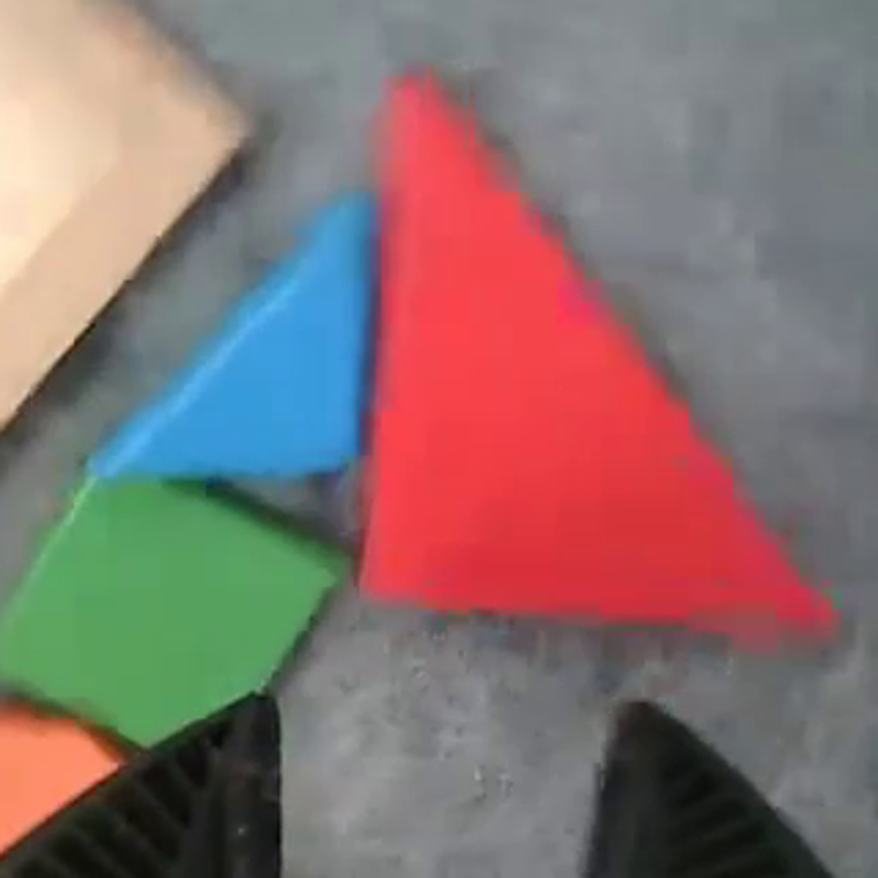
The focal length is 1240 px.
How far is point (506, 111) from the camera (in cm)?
16.4
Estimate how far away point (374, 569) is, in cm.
17.1
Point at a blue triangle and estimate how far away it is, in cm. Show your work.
Pixel: (267, 399)
Endpoints: (224, 327), (359, 452)
Span in pixels = sqrt((359 - 224)^2 + (452 - 327)^2) = 184 px
Physical span ≈ 2.5 cm
Depth = focal length * physical span / span in pixels = 1240 * 2.5 / 184 = 16.8 cm
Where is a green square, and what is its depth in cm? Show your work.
Pixel: (163, 599)
Endpoints: (37, 554), (277, 670)
Span in pixels = sqrt((277 - 37)^2 + (670 - 554)^2) = 267 px
Physical span ≈ 3.6 cm
Depth = focal length * physical span / span in pixels = 1240 * 3.6 / 267 = 16.7 cm
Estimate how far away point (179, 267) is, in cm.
16.4
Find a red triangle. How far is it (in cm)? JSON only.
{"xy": [541, 476], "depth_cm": 16.9}
